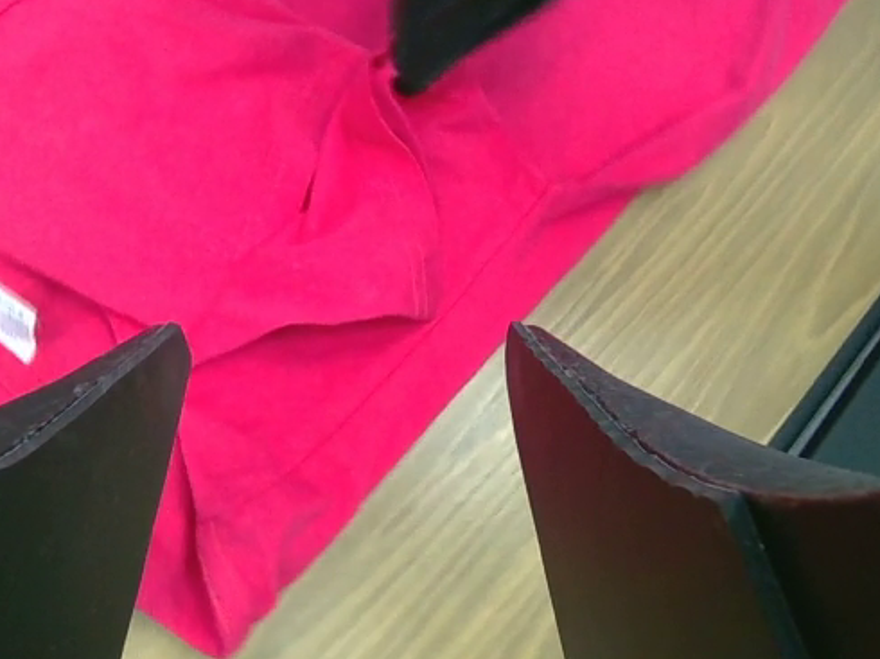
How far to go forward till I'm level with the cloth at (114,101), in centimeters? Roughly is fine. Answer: The gripper's remaining advance to be level with the cloth at (114,101) is 17 cm.
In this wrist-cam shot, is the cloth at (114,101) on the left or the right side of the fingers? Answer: Aligning the TCP with the cloth at (114,101) requires a shift to the left.
